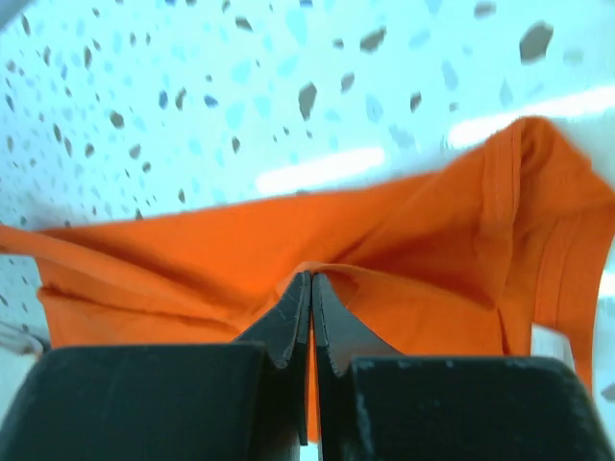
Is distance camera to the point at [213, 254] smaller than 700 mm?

yes

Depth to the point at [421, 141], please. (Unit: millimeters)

I'd say 235 mm.

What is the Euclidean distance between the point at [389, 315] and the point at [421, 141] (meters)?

Straight line: 0.119 m.

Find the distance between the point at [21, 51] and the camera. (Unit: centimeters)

Depth: 42.6 cm.

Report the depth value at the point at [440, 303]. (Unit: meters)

It's 0.245 m away.

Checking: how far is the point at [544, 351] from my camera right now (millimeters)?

Somewhere near 218 mm.

